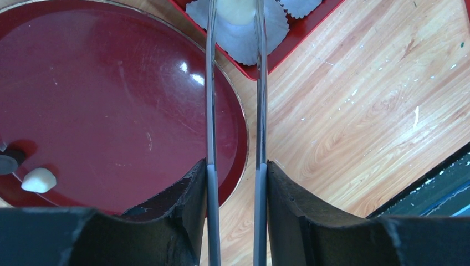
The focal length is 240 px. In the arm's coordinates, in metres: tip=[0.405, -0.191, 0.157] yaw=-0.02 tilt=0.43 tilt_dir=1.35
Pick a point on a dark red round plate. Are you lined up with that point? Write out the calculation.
Dark red round plate: at (103, 102)
Spot straight below the gripper: (226, 97)
Offset right in the picture ≈ -0.134 m
Offset up in the picture ≈ -0.006 m
Picture right, in the arm's axes = (cos(yaw), sin(yaw)) = (cos(-0.02), sin(-0.02)) = (1.000, -0.020)
Picture up, in the arm's axes = (-sin(yaw), cos(yaw)) = (0.020, 1.000)
Move = offset right × picture right + offset up × picture up = -0.134 × (1.000, -0.020) + (-0.006) × (0.020, 1.000) = (-0.134, -0.003) m
New position = tip + move = (0.405, -0.191) + (-0.134, -0.003) = (0.271, -0.194) m
Distance to move = √((-0.134)² + (-0.003)²) = 0.134 m
Lined up (within 0.02 m)? 0.134 ≥ 0.02, so no
